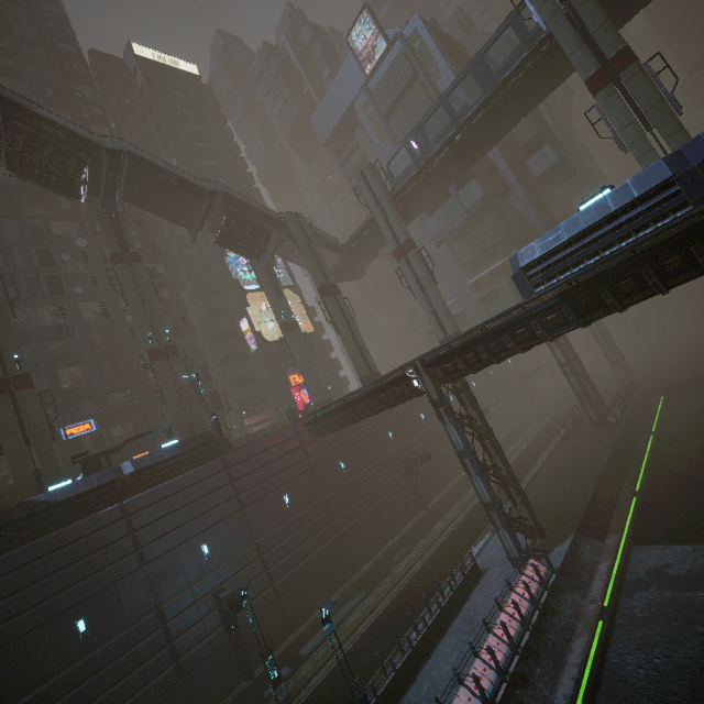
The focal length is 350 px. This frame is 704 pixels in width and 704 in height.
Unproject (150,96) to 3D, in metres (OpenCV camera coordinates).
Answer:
(-26.74, -33.88, 46.62)

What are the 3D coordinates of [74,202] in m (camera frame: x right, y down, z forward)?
(-28.33, -15.20, 35.91)

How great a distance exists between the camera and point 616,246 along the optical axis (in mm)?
12023

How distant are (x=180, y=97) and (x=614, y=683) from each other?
2705 inches

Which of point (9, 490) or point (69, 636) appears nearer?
point (69, 636)

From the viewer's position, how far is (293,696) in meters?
16.8

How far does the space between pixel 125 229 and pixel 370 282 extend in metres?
40.9

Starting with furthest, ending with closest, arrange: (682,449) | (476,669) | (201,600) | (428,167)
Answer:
(428,167) → (682,449) → (201,600) → (476,669)

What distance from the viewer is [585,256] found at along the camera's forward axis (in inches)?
503

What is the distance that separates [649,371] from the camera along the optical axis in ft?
139

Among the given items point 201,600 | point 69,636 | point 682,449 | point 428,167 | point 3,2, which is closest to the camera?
point 69,636

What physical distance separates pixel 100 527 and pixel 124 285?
18.7 m

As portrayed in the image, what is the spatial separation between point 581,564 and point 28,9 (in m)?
75.3

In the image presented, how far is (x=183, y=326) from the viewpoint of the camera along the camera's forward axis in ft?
118

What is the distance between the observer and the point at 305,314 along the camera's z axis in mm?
46906

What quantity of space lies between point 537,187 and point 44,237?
5006 centimetres

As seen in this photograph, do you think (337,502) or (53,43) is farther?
(53,43)

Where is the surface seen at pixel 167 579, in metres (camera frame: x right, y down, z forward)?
(-10.35, 12.77, 19.78)

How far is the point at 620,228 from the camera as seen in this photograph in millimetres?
11992

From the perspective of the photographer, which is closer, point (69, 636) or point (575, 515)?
point (69, 636)

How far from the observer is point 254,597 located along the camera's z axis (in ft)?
71.4

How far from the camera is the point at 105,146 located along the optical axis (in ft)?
85.0

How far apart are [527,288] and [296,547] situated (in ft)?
72.2
